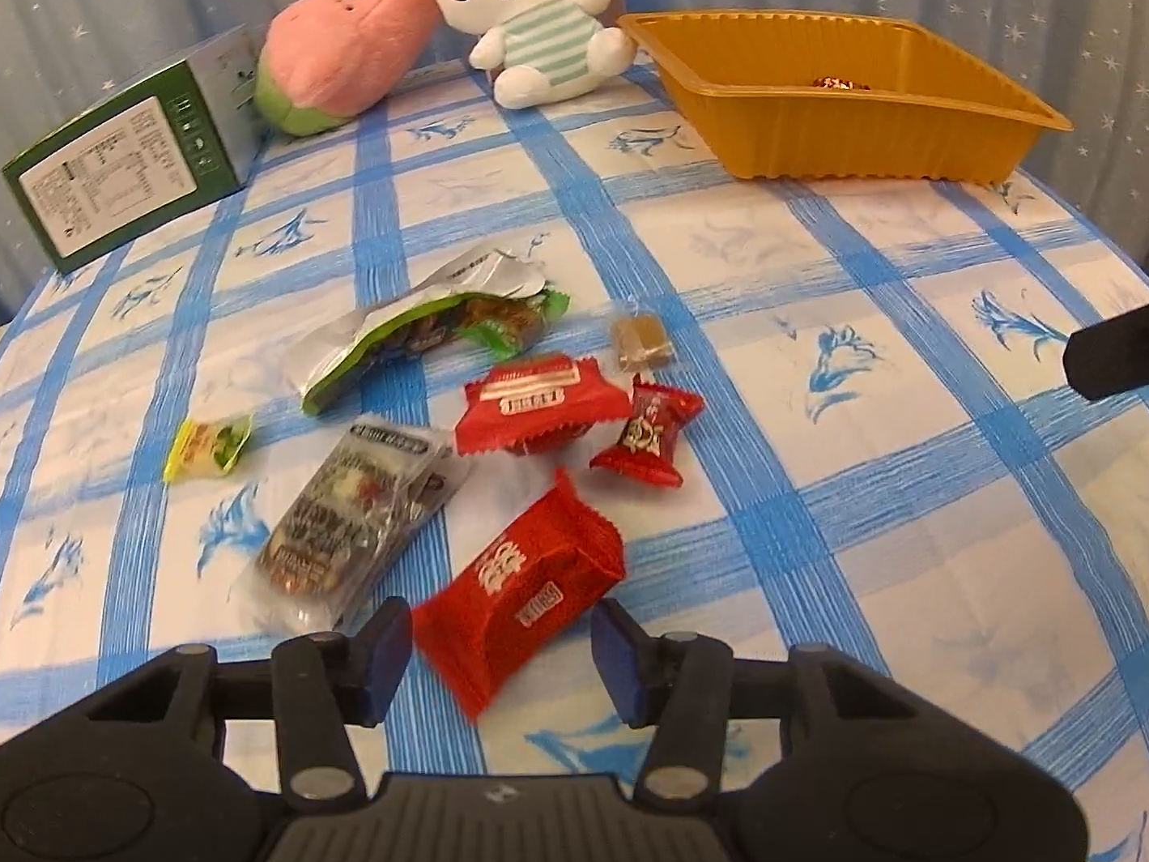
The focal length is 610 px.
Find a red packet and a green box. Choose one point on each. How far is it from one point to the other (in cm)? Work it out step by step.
Red packet: at (558, 559), depth ≈ 14.8 cm
Green box: at (172, 142), depth ≈ 38.3 cm
Gap in the image plane ≈ 39.5 cm
Depth gap = 38.3 - 14.8 = 23.5 cm
Straight-line distance = sqrt(gap in the image plane^2 + depth gap^2) = sqrt(39.5^2 + 23.5^2) = 46.0 cm
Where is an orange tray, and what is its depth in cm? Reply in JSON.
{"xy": [936, 113], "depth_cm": 22.6}
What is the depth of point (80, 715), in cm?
6.3
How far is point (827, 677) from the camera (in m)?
0.080
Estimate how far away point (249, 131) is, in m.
0.464
